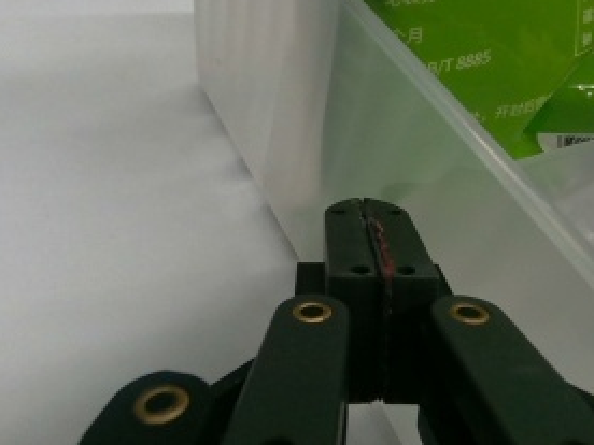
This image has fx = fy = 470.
how far apart point column 237, row 209 and point column 149, row 185
(in m) A rough figure will do. Just the number.
0.03
In this image, is point column 149, row 185 over 0.2 m away from the camera?
No
what depth is point column 31, row 428 at
(in m) A rough figure will do. Just the number.
0.12
Point column 562, row 347 and point column 237, row 209: how much farther off is the second one? (in m) A rough figure will do. Just the number.
0.11
please estimate depth for point column 112, row 323
(in m) A rough figure will do. Just the number.
0.14
What distance is point column 347, row 181 from the camera at? (in m) A rough figure will do. Just the number.
0.11
